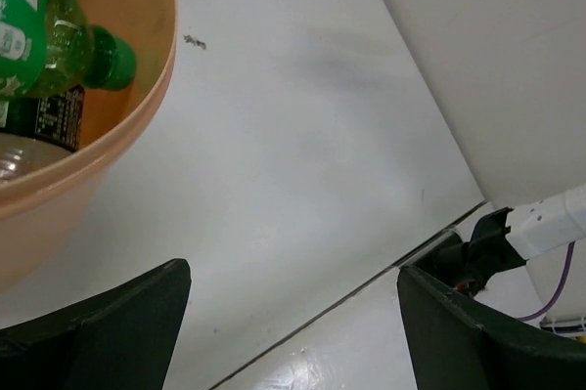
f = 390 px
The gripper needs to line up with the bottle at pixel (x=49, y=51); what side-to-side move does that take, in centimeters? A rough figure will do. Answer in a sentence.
To be in line with the bottle at pixel (x=49, y=51), the fingertips should slide 10 centimeters left.

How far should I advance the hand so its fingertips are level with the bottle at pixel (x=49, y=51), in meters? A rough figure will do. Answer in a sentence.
Depth-wise, along the approach, the bottle at pixel (x=49, y=51) lies in front of the fingers by 0.08 meters.

